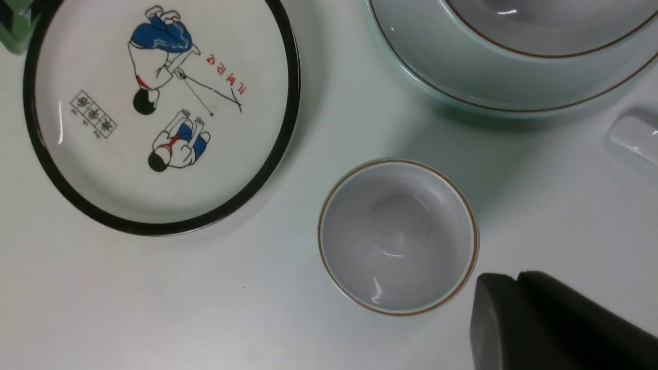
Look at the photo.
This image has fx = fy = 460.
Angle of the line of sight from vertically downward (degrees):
11
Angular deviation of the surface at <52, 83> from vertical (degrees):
53
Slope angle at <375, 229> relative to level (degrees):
6
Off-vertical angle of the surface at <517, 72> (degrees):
74
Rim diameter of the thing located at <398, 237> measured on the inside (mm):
66
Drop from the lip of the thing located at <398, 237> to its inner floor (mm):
69
